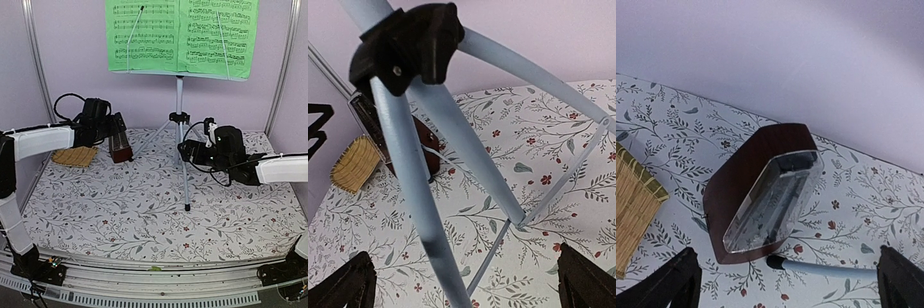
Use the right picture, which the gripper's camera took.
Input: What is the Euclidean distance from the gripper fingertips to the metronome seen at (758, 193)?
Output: roughly 60mm
